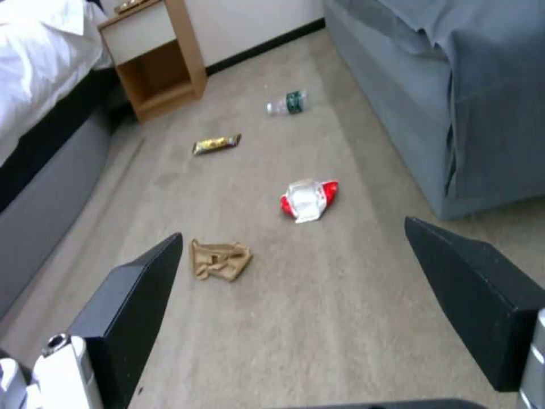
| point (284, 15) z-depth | 175 centimeters |
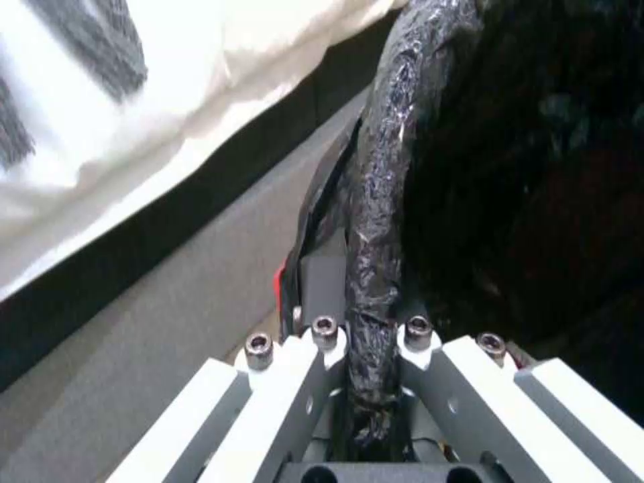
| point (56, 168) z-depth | 22 centimeters |
